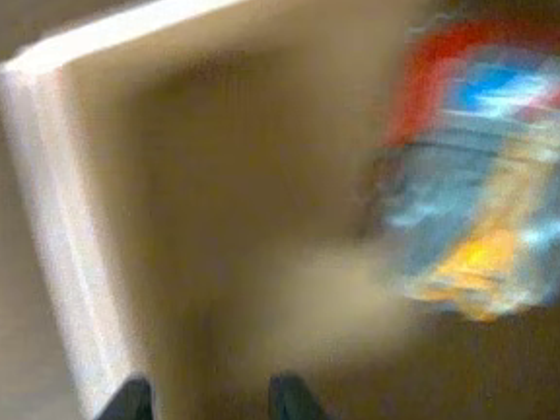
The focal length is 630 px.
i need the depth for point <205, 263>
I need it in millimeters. Estimated at 281 millimeters.
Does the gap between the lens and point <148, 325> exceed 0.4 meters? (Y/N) N
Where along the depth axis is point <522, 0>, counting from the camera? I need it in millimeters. Roughly 262 millimeters.
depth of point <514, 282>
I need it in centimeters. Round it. The depth is 20 centimeters.
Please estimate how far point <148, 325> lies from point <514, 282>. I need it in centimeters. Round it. Looks like 12 centimeters.
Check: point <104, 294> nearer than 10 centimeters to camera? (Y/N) N
